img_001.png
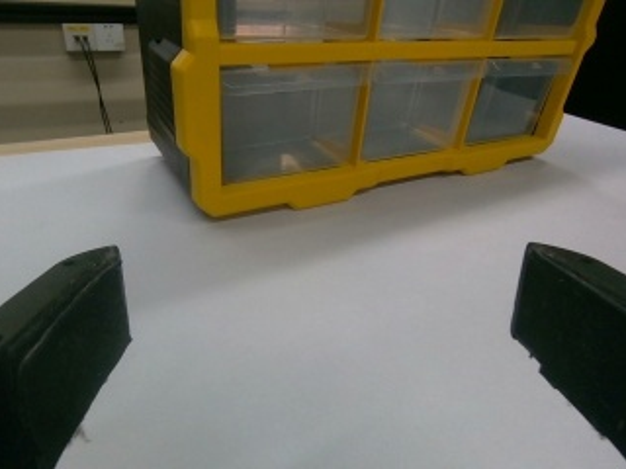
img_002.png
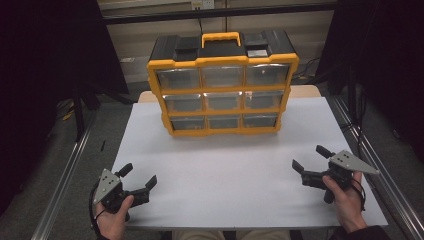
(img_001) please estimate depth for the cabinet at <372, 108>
13.4 inches

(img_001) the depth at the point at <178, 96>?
9.8 inches

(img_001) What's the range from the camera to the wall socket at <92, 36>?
51.1 inches

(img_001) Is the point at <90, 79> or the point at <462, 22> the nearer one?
The point at <462, 22>

